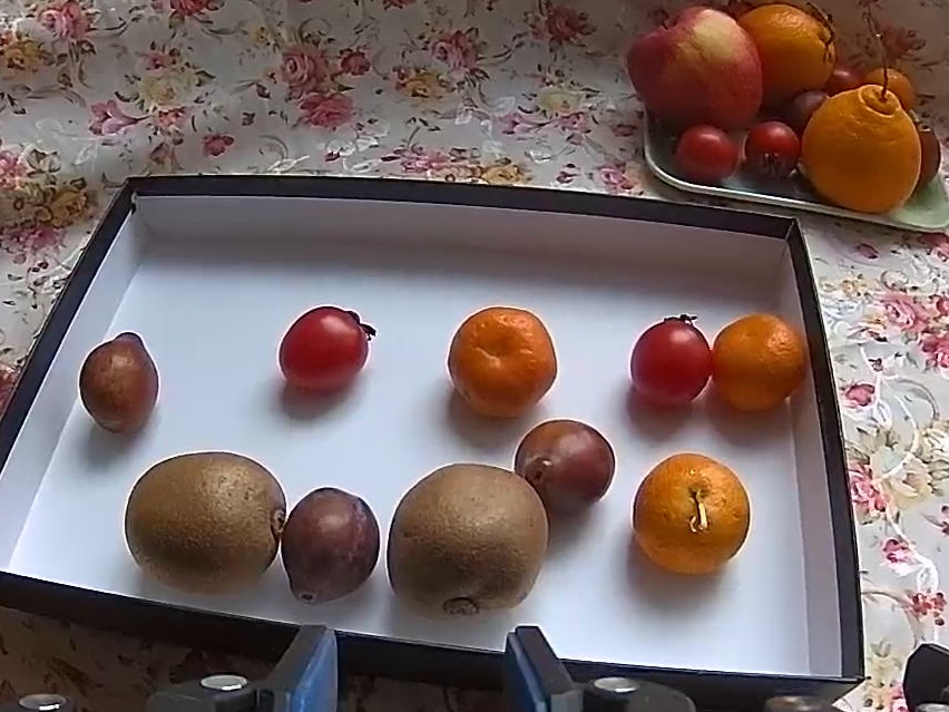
- true width of the plum at 330,544 (cm): 3
- direct distance the plum at 330,544–the small mandarin at 759,362 (cm): 17
